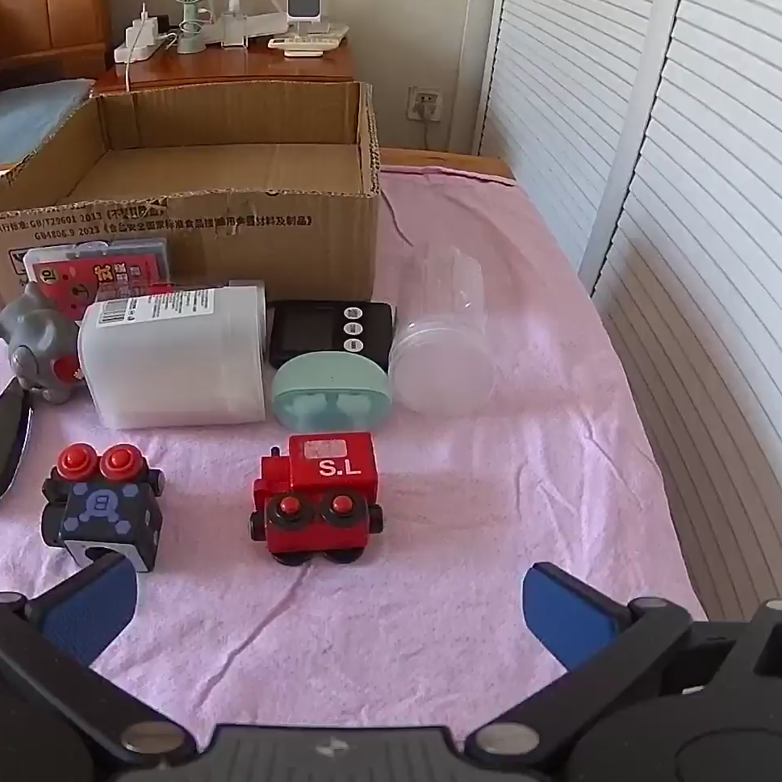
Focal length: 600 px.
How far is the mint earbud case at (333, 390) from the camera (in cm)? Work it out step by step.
Real size: about 5.8 cm
Edge pixels: (271, 394), (390, 388)
Size in pixels = sqrt((390 - 271)^2 + (394 - 388)^2) = 119 px
Distance from the camera = focal length * real size / size in pixels = 600 * 5.8 / 119 = 29.2 cm
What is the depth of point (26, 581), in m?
0.234
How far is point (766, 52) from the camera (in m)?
0.328
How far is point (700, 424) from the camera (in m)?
0.502
